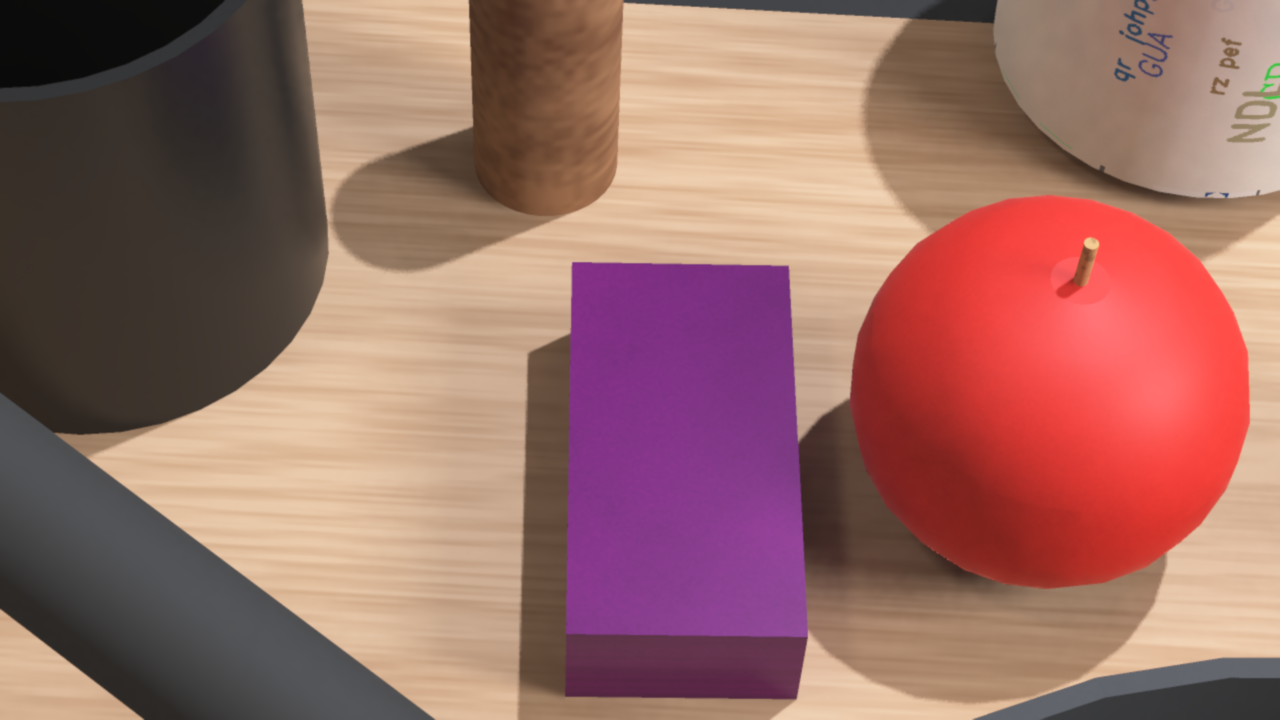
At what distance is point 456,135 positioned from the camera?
514 mm

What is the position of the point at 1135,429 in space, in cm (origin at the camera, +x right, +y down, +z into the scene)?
(8.3, 1.2, 40.6)

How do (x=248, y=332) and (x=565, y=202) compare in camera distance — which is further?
(x=565, y=202)

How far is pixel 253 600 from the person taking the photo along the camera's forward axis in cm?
30.3

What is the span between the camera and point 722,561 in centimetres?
42.8

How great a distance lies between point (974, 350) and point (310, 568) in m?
0.131

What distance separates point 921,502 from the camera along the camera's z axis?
16.62 inches

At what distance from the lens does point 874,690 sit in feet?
1.442

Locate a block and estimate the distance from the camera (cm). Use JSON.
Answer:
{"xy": [683, 484], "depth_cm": 43.7}

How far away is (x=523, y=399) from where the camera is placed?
475 millimetres

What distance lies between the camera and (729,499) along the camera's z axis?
43.5 centimetres

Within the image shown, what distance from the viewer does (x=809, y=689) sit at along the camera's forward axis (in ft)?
1.441

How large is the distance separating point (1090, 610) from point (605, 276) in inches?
4.37

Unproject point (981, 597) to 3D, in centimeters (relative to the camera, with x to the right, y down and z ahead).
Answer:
(6.4, 4.4, 45.2)

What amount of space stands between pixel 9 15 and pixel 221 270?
8.6 centimetres

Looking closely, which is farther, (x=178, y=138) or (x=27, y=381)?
(x=27, y=381)

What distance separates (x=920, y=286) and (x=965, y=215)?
2.1 cm
